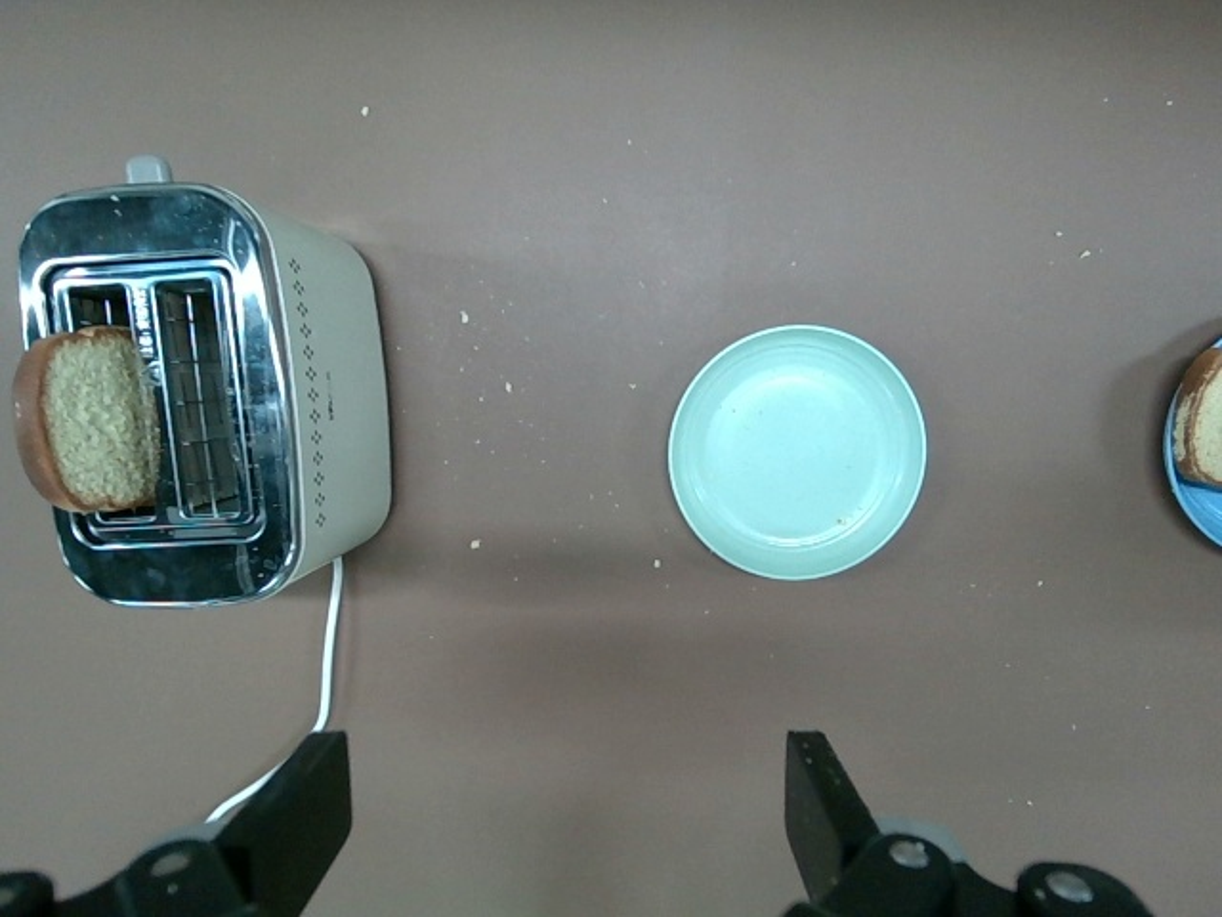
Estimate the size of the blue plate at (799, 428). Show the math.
Physical size ≈ 19.8 cm
Endpoints: (706, 544), (888, 362)
Apparent size = √((888 - 706)² + (544 - 362)²) = 257 px
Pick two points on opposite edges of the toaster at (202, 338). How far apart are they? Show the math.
Physical size ≈ 24.4 cm
Endpoints: (177, 182), (244, 601)
Apparent size = √((244 - 177)² + (601 - 182)²) = 424 px
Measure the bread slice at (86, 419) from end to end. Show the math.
Physical size ≈ 10.0 cm
Endpoints: (80, 331), (94, 511)
Apparent size = √((94 - 80)² + (511 - 331)²) = 181 px
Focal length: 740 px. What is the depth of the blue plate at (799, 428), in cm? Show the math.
Depth = focal length × physical size / apparent size = 740 × 19.8 / 257 = 57.0 cm
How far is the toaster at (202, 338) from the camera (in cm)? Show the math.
Depth = focal length × physical size / apparent size = 740 × 24.4 / 424 = 42.6 cm
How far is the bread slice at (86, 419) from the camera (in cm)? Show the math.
Depth = focal length × physical size / apparent size = 740 × 10.0 / 181 = 40.9 cm
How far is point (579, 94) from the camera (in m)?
0.567
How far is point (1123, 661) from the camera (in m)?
0.604
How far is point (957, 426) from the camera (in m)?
0.587
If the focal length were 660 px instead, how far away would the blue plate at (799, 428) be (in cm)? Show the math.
Depth = focal length × physical size / apparent size = 660 × 19.8 / 257 = 50.8 cm
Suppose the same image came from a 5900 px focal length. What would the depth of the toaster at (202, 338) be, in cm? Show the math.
Depth = focal length × physical size / apparent size = 5900 × 24.4 / 424 = 339.5 cm
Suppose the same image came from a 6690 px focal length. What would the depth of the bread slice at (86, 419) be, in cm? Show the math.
Depth = focal length × physical size / apparent size = 6690 × 10.0 / 181 = 369.6 cm
